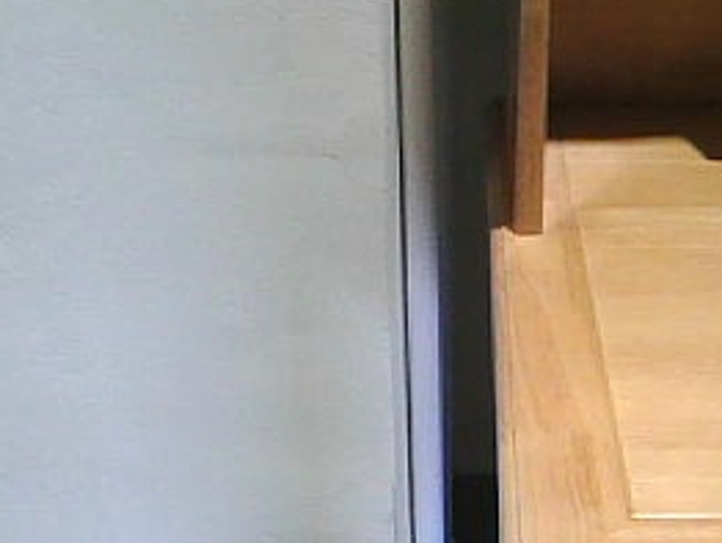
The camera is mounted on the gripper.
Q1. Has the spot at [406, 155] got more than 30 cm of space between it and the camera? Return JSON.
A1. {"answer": true}

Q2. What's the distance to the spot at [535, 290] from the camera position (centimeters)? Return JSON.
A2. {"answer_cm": 65.4}

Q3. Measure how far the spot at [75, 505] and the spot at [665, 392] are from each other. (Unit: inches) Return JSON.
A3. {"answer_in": 15.1}

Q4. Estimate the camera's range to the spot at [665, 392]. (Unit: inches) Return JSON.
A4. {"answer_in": 22.1}

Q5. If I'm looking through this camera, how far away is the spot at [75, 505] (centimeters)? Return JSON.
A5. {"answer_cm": 79.8}

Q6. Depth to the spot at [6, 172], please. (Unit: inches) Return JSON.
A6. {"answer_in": 28.0}

